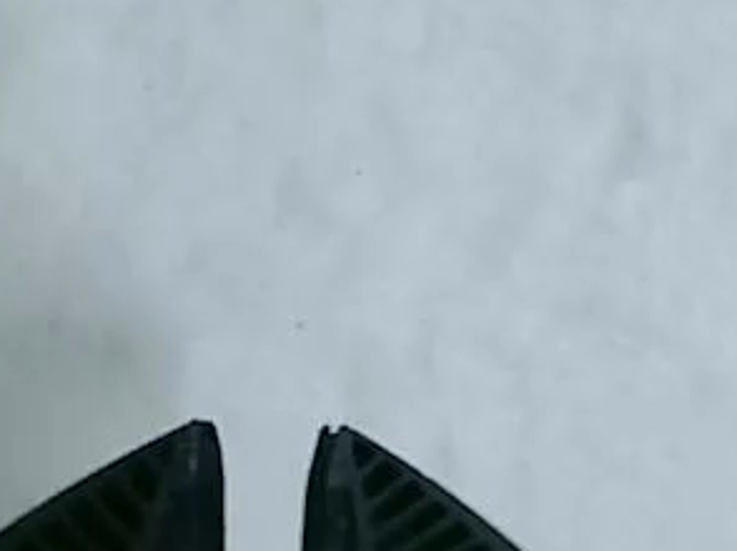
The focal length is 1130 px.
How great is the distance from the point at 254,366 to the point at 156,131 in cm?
3.4

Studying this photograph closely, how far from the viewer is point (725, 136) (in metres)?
0.190

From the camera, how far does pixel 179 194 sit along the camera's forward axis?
0.491 ft

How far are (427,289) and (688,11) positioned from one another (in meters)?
0.070

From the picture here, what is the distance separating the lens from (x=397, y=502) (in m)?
0.115

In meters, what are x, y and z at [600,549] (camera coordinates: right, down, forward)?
(0.033, 0.039, 0.166)

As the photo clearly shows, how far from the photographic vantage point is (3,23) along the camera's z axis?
0.473ft

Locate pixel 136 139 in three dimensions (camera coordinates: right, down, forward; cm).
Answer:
(-3.1, -1.8, 14.9)

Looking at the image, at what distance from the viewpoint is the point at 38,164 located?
0.468ft

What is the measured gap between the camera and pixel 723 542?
0.174 meters

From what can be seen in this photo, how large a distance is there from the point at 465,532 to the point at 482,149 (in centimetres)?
7.5

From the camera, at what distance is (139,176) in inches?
5.82

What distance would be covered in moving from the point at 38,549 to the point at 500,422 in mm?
79

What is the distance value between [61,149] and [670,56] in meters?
0.101

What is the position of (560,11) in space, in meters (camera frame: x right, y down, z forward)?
(0.030, -0.042, 0.181)

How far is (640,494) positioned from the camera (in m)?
0.170

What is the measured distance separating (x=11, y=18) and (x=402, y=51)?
0.057 m

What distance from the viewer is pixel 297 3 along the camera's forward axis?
0.162 m
